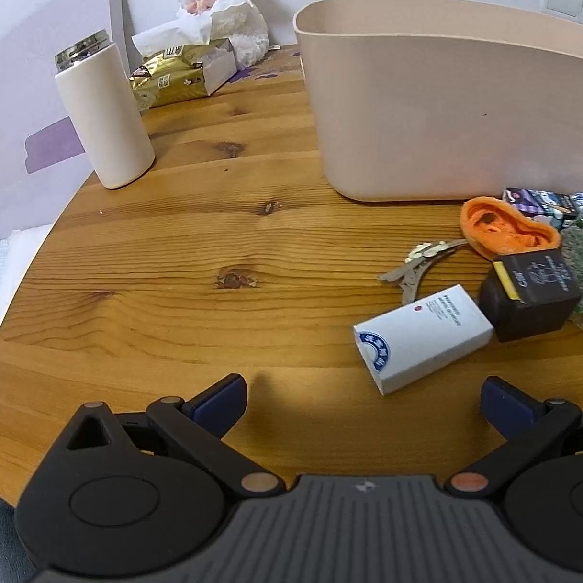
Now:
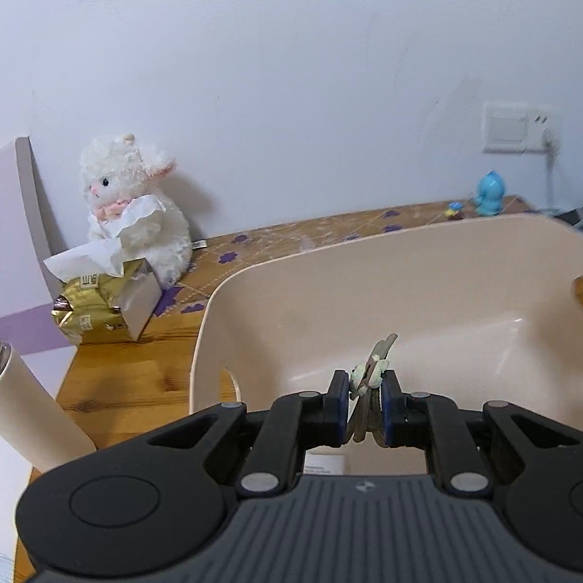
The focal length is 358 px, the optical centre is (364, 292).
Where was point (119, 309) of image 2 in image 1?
[201, 65]
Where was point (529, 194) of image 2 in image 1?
hidden
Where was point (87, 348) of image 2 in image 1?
[157, 109]
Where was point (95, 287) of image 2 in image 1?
[178, 55]
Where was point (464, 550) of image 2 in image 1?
on the gripper
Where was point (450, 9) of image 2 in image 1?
out of view
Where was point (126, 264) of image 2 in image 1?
[210, 40]
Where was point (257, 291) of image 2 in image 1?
[342, 16]
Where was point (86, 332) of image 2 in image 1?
[162, 90]
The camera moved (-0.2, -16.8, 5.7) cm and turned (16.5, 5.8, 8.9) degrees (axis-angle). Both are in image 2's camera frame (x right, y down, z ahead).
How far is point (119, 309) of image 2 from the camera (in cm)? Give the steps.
Match in image 1: (201, 65)
Lens distortion: too large to triangulate
Depth by eye ≈ 34.6 cm
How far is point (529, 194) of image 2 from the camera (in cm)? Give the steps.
Match in image 1: hidden, so can't triangulate
Depth by eye ≈ 64.6 cm
